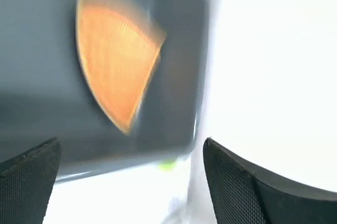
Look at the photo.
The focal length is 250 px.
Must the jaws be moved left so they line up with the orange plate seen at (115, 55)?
Yes.
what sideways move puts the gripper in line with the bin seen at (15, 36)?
17.7 centimeters left.
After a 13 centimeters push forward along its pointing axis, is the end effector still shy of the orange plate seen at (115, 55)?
Yes.
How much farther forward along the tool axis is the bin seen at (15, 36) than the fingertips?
22.7 centimeters.
